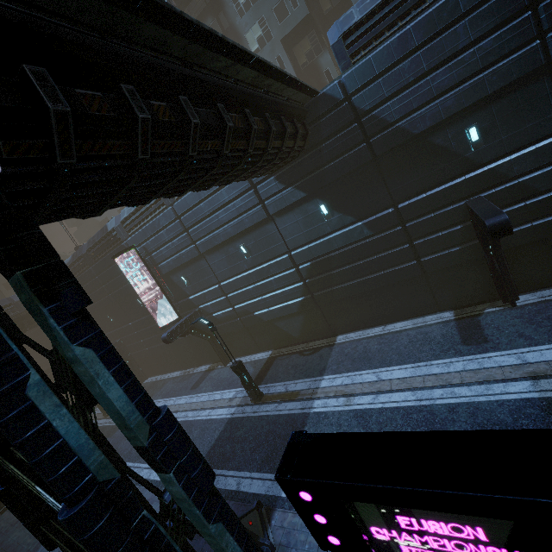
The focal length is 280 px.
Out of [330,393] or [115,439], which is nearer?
[330,393]

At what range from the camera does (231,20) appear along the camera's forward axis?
2486 centimetres

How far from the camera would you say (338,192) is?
13.7m

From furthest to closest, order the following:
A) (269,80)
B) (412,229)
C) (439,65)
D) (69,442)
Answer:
1. (412,229)
2. (439,65)
3. (269,80)
4. (69,442)

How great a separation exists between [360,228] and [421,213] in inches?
108

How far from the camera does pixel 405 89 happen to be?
11070 millimetres

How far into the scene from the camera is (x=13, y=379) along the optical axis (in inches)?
106

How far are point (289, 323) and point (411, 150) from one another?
11.7m

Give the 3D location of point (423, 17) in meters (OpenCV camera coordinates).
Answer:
(5.30, -9.26, 9.90)

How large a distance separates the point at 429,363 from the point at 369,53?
12.9 m

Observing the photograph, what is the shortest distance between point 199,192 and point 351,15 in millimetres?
10940

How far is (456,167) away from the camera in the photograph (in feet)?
37.6

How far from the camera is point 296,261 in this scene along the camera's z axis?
52.4ft

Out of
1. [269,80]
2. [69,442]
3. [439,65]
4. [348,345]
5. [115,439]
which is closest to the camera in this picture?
[69,442]

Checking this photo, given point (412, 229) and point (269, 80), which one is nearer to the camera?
point (269, 80)

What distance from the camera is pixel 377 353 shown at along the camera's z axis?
13.6m

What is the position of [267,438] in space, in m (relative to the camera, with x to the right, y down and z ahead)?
(-0.36, 7.11, 12.07)

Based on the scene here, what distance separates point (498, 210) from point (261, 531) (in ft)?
40.8

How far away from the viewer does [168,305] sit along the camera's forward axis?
74.7 ft

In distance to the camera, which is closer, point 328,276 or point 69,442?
point 69,442

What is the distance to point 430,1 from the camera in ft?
32.7

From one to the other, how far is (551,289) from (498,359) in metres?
4.76

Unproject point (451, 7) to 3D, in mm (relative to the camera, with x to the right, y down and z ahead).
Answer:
(6061, -9278, 9531)
